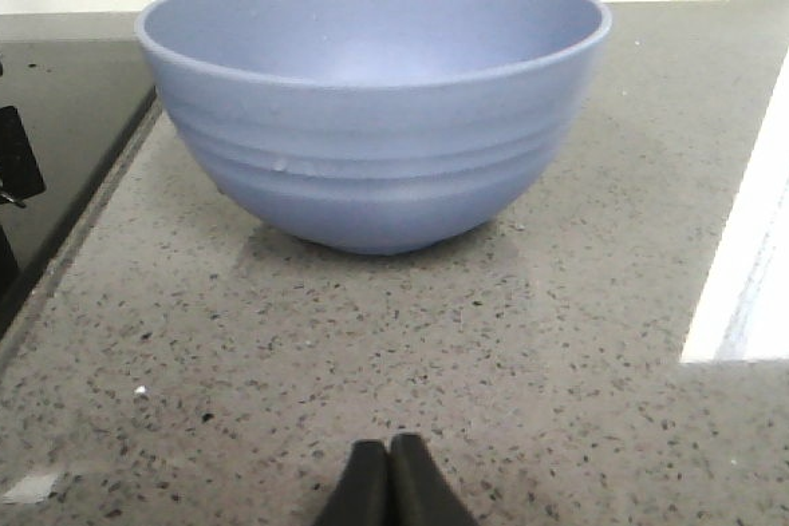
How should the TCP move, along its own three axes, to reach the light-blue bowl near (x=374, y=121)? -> Left by 0.4 cm, up by 5.7 cm, forward by 7.5 cm
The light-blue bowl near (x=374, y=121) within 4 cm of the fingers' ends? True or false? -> False
